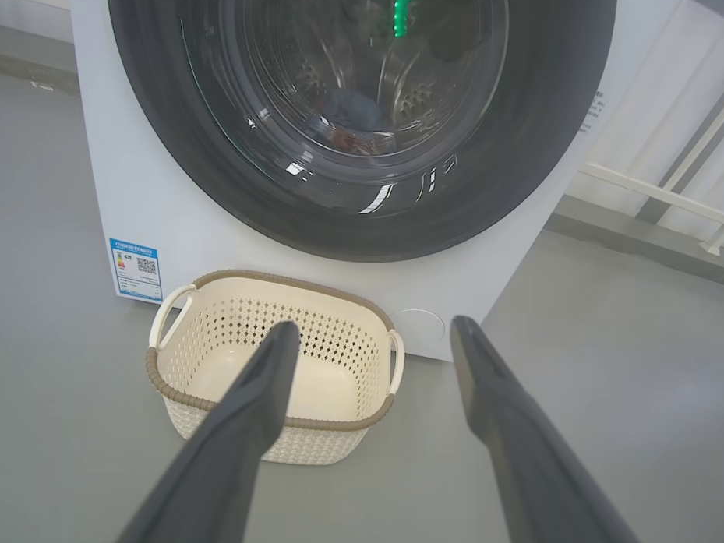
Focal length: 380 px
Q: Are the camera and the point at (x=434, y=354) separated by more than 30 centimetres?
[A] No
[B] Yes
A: [B]
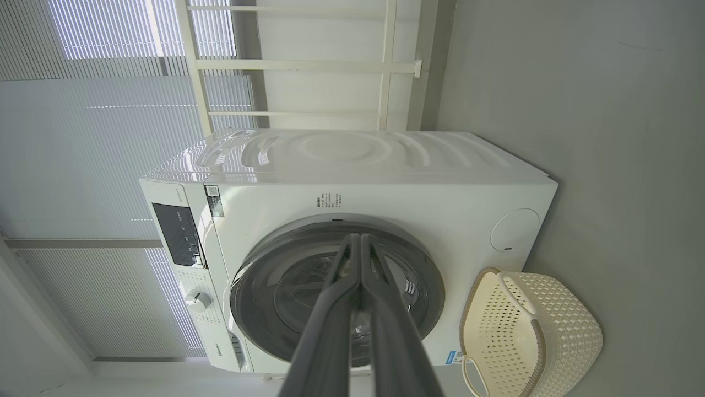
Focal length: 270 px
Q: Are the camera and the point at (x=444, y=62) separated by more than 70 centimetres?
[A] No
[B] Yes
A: [B]
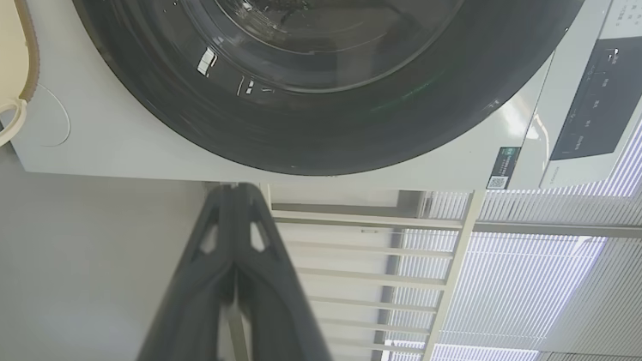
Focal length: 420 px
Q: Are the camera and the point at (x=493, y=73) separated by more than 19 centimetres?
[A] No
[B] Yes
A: [B]
